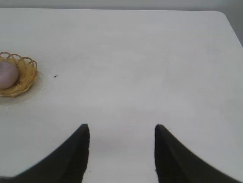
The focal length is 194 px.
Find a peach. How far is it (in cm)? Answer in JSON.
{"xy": [7, 74], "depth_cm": 38.1}
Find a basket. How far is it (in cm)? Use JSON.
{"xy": [25, 76], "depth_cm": 41.2}
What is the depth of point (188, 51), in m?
0.50
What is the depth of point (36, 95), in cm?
41.3
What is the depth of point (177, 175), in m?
0.08
